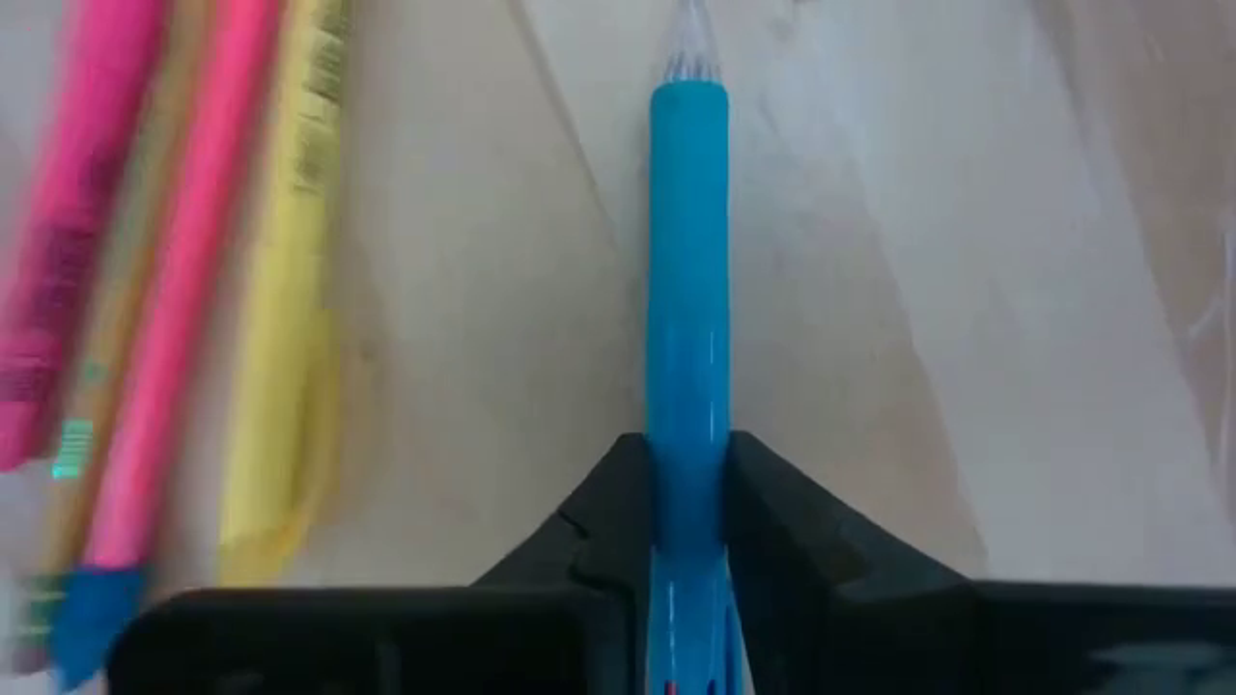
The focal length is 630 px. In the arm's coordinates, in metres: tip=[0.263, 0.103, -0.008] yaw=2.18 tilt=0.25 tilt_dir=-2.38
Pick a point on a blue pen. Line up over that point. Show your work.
Blue pen: at (686, 292)
Spot straight below the gripper: (679, 459)
Offset right in the image ≈ 0.001 m
Offset up in the image ≈ 0.029 m
Image right, in the arm's axes = (cos(yaw), sin(yaw)) = (cos(2.18), sin(2.18)) = (-0.572, 0.820)
Image up, in the arm's axes = (-sin(yaw), cos(yaw)) = (-0.820, -0.572)
Move = offset right × image right + offset up × image up = 0.001 × (-0.572, 0.820) + 0.029 × (-0.820, -0.572) = (-0.024, -0.016) m
Goal = tip + move = (0.263, 0.103) + (-0.024, -0.016) = (0.239, 0.087) m
Length of the move = √((-0.024)² + (-0.016)²) = 0.029 m
Lined up to begin with (within 0.02 m)? 0.029 ≥ 0.02, so no
